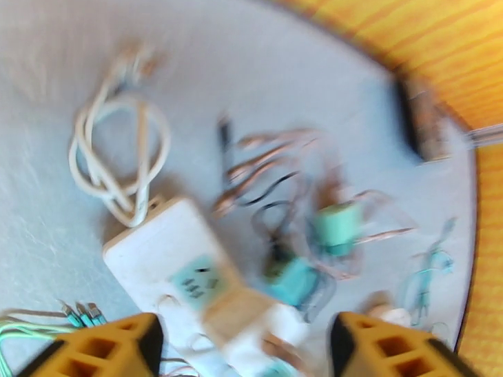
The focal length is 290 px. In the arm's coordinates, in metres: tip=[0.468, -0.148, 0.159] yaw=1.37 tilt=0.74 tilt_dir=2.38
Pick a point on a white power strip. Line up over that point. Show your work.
White power strip: pixel (169, 254)
Where the gripper would land: (170, 265)
Error right in the image ~ 0.000 m
Error up in the image ~ 0.007 m
Image right, in the arm's axes = (cos(yaw), sin(yaw)) = (cos(1.37), sin(1.37)) = (0.199, 0.980)
Image up, in the arm's axes = (-sin(yaw), cos(yaw)) = (-0.980, 0.199)
Move = error right * image right + error up * image up = 0.000 * (0.199, 0.980) + 0.007 * (-0.980, 0.199) = (-0.007, 0.001) m
New position = tip + move = (0.468, -0.148) + (-0.007, 0.001) = (0.461, -0.147) m
Distance to move = sqrt((-0.007)**2 + 0.001**2) = 0.007 m
Lined up already (within 0.02 m)? 0.007 < 0.02, so yes
